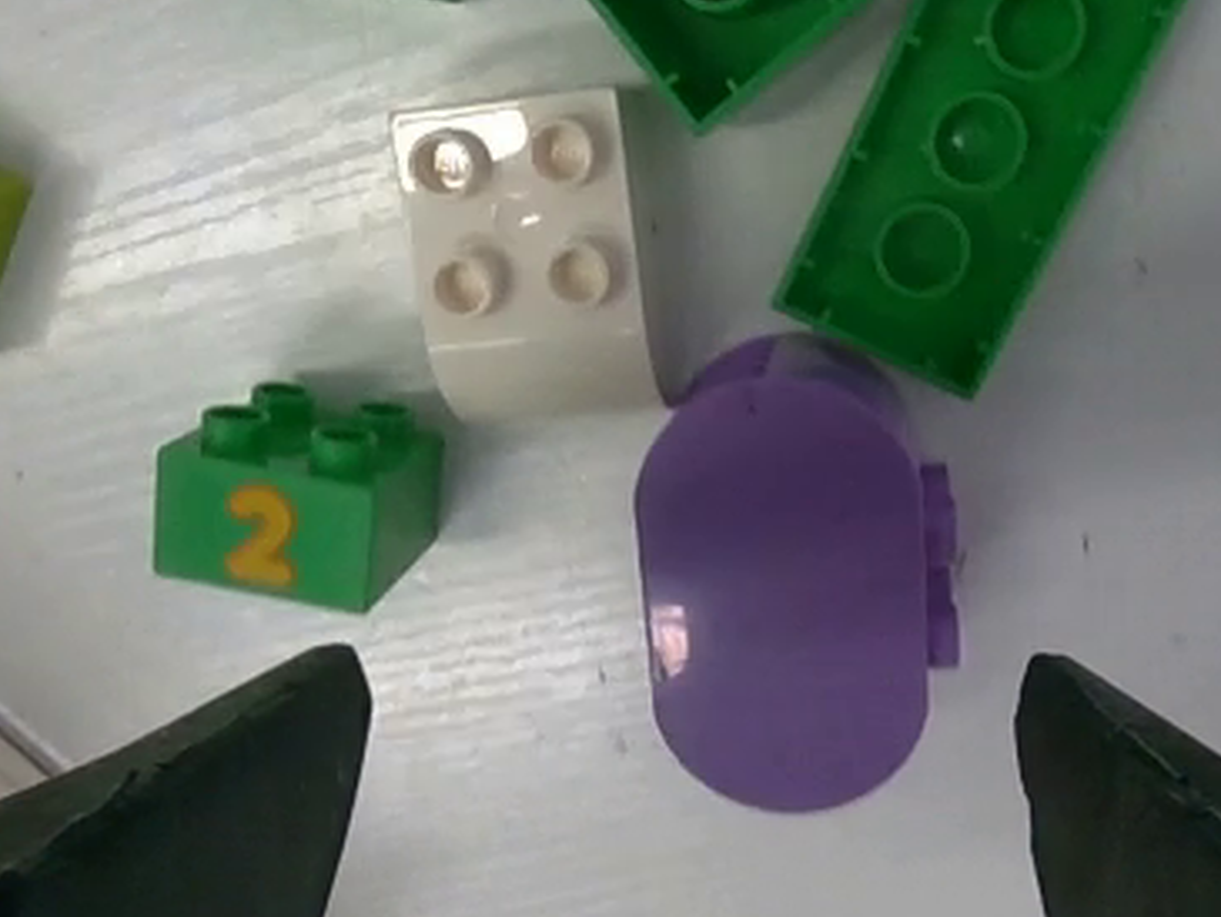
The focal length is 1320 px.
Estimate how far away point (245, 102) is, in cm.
19.6
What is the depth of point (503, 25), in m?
0.19
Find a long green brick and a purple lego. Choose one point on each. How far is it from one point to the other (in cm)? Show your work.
Long green brick: at (1035, 31), depth ≈ 17.4 cm
Purple lego: at (797, 527), depth ≈ 17.2 cm
Difference across the image ≈ 7.3 cm
Depth difference = 17.4 - 17.2 = 0.2 cm
Distance = √(difference across the image² + depth difference²) = √(7.3² + 0.2²) = 7.3 cm
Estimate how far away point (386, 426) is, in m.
0.20
